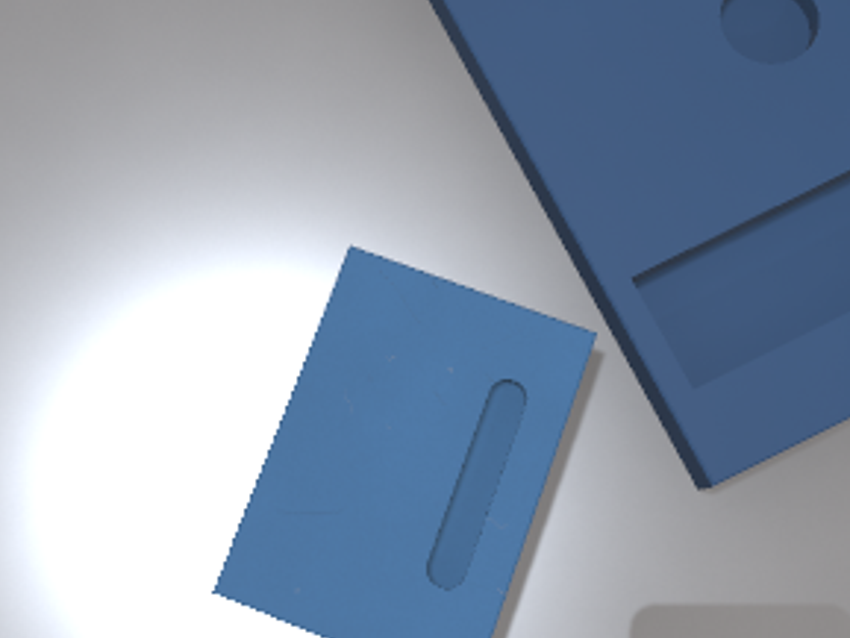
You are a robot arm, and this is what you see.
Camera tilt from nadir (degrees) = 12°
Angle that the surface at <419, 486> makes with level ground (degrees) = 0°
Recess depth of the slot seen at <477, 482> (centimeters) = 0.4 cm
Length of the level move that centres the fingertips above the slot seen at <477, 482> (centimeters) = 4.4 cm
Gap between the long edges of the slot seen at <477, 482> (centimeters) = 0.7 cm
